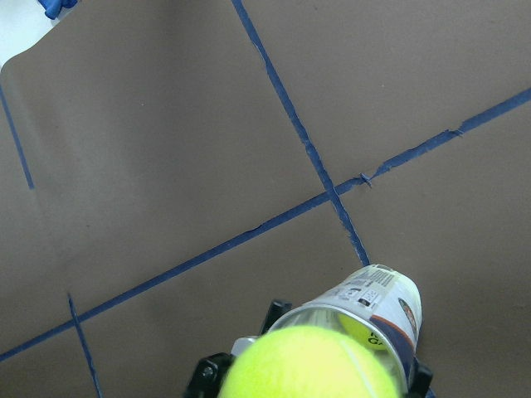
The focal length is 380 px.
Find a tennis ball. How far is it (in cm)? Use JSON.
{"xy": [295, 361], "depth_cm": 15.0}
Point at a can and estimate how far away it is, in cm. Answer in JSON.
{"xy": [375, 307], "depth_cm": 22.8}
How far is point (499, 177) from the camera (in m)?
0.346
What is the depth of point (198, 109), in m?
0.467
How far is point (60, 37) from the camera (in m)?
0.557
